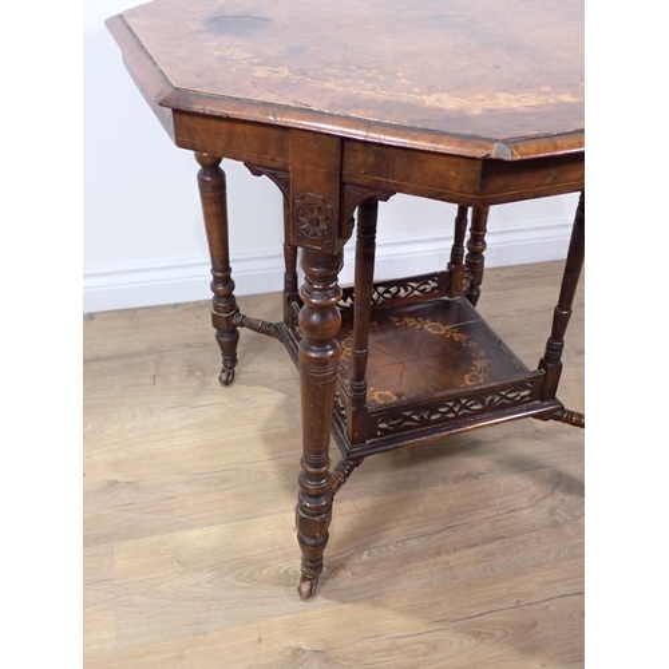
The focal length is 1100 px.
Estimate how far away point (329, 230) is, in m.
1.509
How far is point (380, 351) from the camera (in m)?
2.168
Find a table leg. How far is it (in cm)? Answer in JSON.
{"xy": [317, 407], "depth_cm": 169.5}
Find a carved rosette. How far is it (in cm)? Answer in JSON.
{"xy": [313, 222], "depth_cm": 151.2}
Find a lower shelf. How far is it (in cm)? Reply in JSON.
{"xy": [427, 377], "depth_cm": 208.2}
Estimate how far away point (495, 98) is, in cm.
150.4
